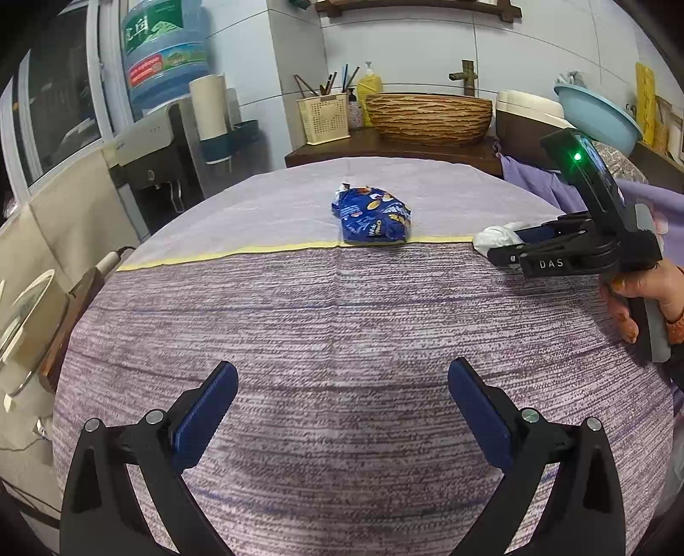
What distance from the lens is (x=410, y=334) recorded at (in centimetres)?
19.0

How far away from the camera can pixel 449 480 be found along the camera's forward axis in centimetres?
11.0

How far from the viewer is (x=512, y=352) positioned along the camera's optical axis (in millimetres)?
164

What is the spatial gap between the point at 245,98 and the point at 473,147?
2.194ft

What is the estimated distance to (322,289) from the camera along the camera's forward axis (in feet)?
0.765

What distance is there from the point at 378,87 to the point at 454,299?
0.940 m

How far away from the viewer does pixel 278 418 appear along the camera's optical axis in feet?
0.494

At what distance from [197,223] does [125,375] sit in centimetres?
27.5

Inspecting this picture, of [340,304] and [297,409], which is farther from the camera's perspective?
[340,304]

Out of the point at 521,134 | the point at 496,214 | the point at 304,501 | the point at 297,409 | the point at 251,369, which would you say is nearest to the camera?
the point at 304,501

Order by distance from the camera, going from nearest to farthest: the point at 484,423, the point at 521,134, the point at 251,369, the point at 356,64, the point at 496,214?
the point at 484,423, the point at 251,369, the point at 496,214, the point at 521,134, the point at 356,64

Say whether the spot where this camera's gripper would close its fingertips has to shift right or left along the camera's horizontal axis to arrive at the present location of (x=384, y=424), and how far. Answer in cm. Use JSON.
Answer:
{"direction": "right", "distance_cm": 2.6}

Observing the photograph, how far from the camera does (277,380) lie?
0.562ft

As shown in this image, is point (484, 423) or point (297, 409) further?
point (297, 409)

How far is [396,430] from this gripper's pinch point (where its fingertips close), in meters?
0.061

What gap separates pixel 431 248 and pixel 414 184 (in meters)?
0.178

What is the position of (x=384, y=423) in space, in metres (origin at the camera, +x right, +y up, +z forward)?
(0.026, -0.082, 0.143)

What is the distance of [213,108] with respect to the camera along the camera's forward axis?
0.452 m

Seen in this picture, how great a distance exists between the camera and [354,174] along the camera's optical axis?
0.439 metres

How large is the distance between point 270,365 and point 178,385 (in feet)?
0.270

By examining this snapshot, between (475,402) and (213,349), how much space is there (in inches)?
7.62

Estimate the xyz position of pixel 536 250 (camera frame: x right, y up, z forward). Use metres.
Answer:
(0.152, 0.029, 0.164)

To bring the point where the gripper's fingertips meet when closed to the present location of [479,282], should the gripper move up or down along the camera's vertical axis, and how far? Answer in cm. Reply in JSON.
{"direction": "up", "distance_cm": 3.9}

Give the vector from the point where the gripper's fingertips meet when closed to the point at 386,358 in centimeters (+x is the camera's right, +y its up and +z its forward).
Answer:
(3.1, -1.5, 4.7)

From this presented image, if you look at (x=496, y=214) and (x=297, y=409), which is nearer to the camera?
(x=297, y=409)

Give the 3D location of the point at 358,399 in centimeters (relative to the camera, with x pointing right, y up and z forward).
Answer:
(1.0, -7.1, 15.7)

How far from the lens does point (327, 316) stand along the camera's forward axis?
211 mm
